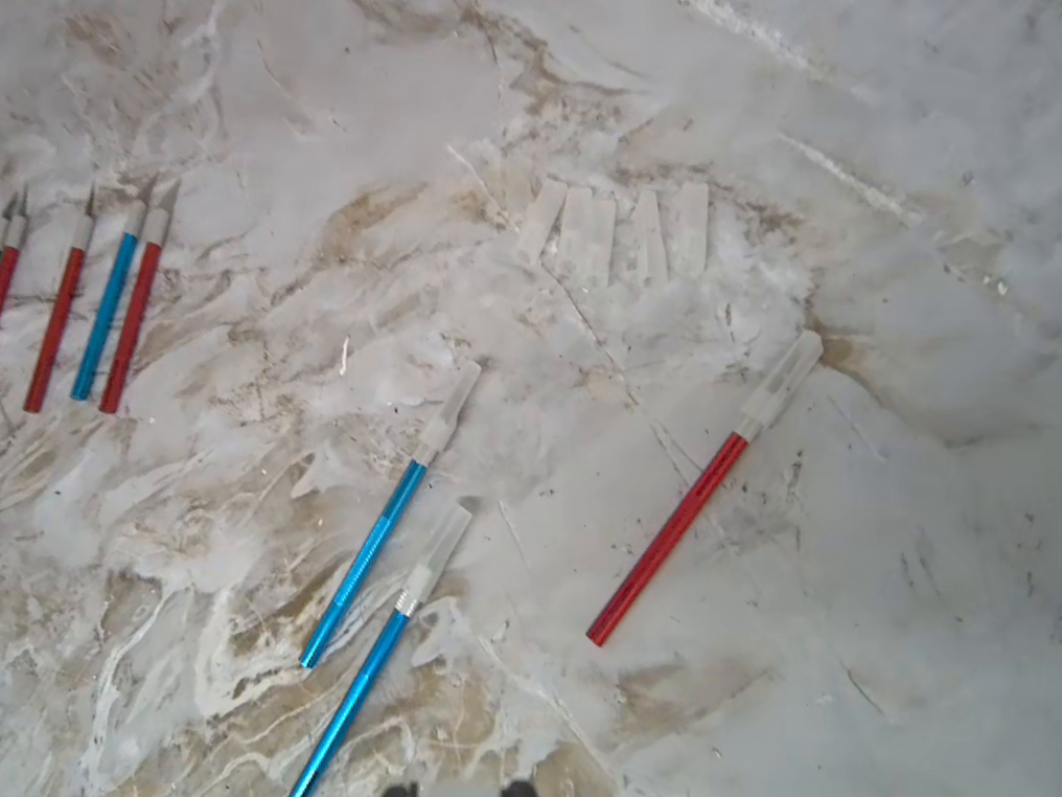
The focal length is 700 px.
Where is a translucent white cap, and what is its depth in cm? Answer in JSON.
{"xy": [443, 424], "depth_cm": 31.0}
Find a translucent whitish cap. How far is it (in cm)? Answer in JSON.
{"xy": [778, 389], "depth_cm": 27.4}
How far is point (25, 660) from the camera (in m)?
0.346
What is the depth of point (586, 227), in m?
0.320
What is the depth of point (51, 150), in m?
0.456
